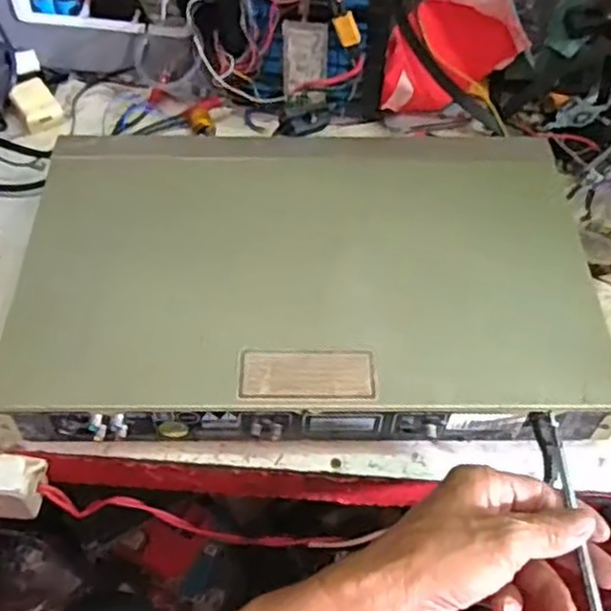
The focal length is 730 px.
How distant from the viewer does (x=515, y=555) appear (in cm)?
38.3

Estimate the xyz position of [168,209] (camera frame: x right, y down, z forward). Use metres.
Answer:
(-0.109, -0.076, 0.581)

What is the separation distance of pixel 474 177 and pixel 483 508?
294 millimetres

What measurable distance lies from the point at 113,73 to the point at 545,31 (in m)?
0.418

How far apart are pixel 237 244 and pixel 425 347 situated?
170mm

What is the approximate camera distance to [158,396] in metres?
0.472

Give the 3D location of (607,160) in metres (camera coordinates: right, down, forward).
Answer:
(0.261, -0.124, 0.644)

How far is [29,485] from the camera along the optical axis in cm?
49.2

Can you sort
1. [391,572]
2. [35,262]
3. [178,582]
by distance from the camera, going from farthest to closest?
1. [178,582]
2. [35,262]
3. [391,572]

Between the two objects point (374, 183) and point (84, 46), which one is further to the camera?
point (84, 46)

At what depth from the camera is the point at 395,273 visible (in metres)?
0.539

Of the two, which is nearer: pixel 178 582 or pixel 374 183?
pixel 374 183

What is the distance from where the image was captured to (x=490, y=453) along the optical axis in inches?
19.73

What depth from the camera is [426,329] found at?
501mm

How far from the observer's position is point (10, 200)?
650 mm

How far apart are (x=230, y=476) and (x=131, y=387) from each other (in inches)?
3.66

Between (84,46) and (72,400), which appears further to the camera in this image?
(84,46)

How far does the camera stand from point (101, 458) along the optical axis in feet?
1.635

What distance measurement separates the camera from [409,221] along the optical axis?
0.572 m

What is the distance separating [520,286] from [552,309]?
28 millimetres

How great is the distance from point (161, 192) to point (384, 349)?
9.15 inches

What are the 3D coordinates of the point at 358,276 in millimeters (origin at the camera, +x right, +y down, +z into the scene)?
(39, -21, 540)

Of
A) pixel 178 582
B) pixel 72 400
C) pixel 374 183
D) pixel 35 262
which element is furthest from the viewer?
pixel 178 582
